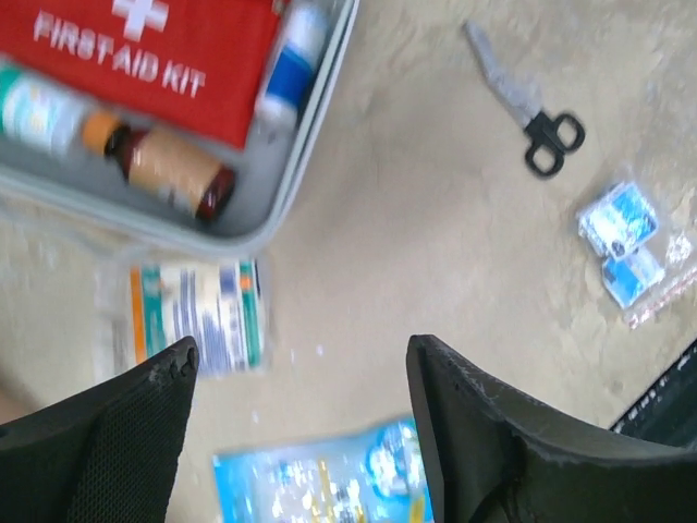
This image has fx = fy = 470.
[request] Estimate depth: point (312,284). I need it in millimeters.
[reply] 368 millimeters
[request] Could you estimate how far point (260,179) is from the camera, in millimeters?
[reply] 346 millimeters
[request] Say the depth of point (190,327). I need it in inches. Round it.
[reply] 13 inches
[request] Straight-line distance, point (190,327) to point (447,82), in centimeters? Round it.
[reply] 28 centimeters
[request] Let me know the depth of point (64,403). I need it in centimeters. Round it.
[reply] 9 centimeters
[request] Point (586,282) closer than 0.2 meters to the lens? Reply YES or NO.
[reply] NO
